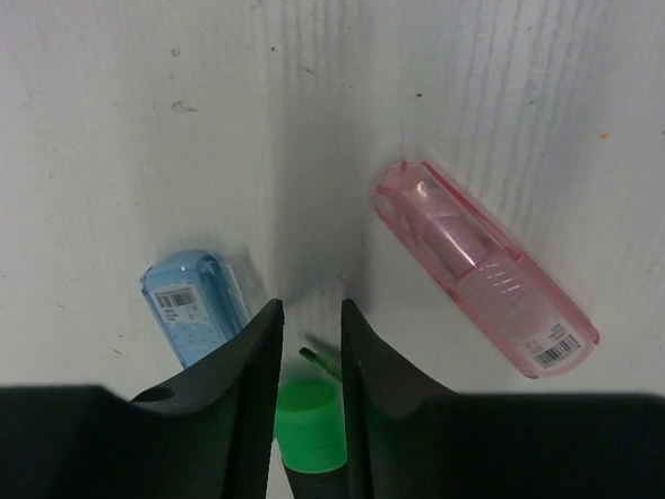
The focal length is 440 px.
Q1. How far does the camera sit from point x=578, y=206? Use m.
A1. 0.127 metres

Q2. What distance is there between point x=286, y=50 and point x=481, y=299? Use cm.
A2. 9.0 centimetres

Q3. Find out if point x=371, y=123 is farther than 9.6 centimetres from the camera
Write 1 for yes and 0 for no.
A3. 1

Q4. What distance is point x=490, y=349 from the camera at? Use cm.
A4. 15.2 centimetres

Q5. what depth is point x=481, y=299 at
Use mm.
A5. 132 millimetres

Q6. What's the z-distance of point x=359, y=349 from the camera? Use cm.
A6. 10.0 centimetres

